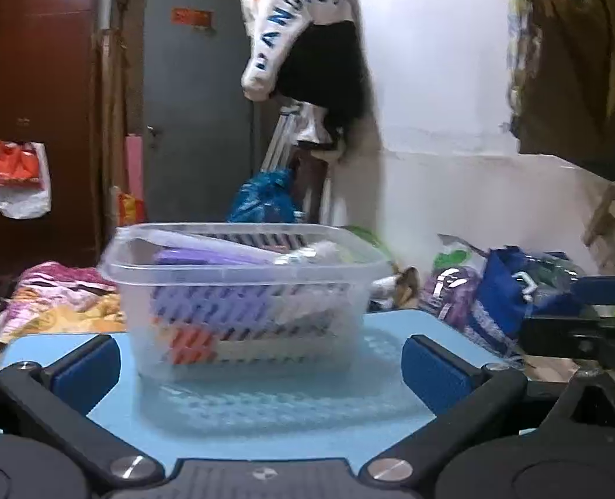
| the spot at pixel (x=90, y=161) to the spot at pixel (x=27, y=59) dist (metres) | 0.75 |
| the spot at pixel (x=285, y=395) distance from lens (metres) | 0.42 |
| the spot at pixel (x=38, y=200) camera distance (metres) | 2.13 |
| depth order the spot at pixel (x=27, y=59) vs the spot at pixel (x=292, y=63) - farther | spot at pixel (x=27, y=59) |
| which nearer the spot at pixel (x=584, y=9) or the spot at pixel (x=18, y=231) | spot at pixel (x=584, y=9) |
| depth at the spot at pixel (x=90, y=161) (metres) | 2.27 |
